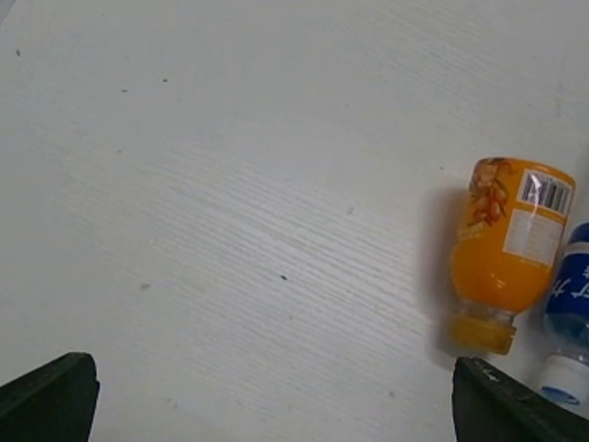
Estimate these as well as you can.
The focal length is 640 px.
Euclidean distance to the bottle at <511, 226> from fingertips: 28 centimetres
